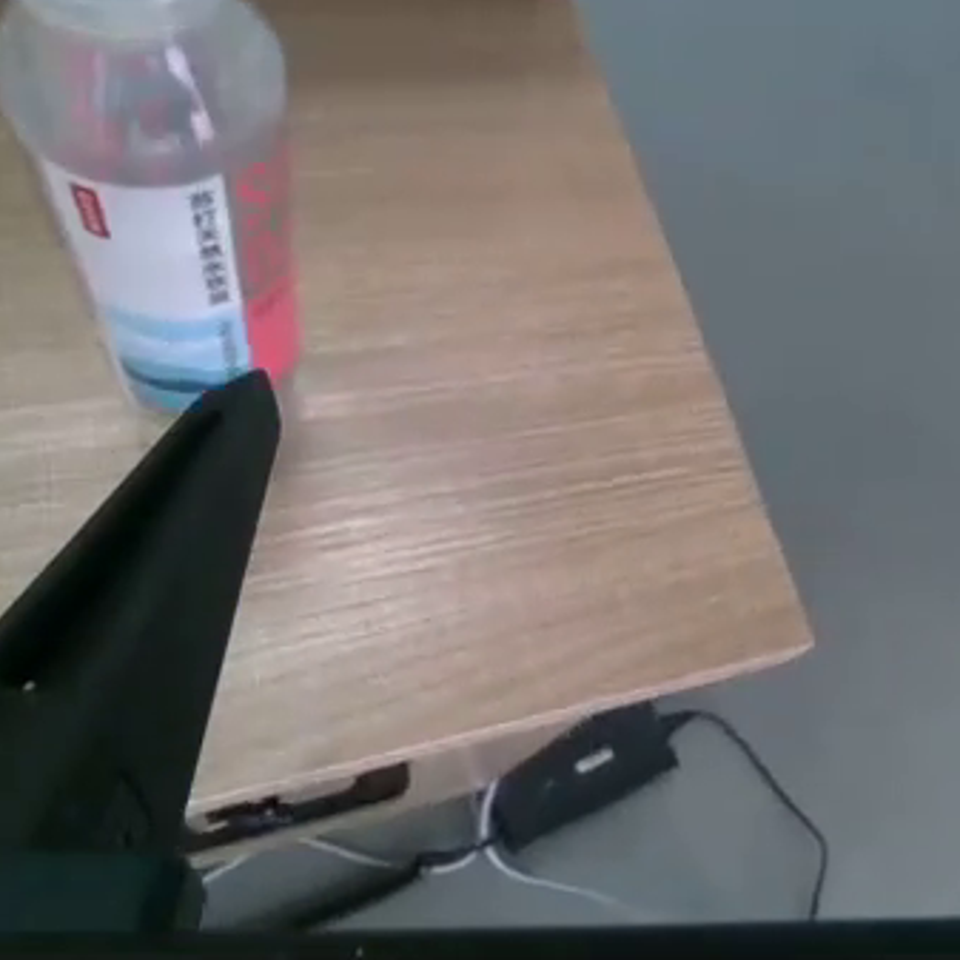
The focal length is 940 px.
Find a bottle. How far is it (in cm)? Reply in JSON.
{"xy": [152, 189], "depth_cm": 19.5}
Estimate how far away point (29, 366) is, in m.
0.331
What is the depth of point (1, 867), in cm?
6.1
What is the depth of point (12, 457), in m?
0.317
